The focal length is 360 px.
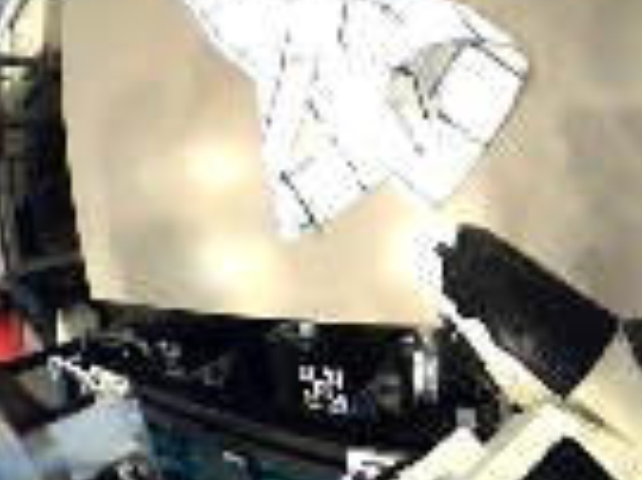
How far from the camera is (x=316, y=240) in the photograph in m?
0.320

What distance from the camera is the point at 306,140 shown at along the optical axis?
0.977ft

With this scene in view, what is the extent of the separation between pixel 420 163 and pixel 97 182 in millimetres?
512

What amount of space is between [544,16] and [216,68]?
0.309 m

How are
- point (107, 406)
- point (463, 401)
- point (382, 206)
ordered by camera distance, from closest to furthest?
point (382, 206) → point (107, 406) → point (463, 401)

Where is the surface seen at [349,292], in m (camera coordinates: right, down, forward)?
(0.025, 0.045, 0.310)

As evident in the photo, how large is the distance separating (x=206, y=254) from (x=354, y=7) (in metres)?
0.294

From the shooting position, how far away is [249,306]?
375 millimetres

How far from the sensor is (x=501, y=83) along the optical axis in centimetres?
21.3

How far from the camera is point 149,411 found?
0.432 metres

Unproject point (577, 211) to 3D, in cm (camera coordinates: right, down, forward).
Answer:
(17.1, -1.7, 21.2)

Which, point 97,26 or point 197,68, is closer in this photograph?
point 197,68

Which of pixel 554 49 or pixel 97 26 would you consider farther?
pixel 97 26

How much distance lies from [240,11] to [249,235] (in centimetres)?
21.1

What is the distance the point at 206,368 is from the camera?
490 millimetres

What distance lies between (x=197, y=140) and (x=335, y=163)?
7.18 inches

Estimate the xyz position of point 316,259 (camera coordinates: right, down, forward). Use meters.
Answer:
(-0.004, 0.017, 0.323)

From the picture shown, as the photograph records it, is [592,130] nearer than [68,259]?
Yes

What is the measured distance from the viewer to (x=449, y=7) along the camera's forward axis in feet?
0.709

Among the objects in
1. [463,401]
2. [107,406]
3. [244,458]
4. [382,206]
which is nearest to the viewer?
[382,206]

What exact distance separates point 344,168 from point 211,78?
193 millimetres

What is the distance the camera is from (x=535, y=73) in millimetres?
209

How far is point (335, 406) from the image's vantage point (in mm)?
327
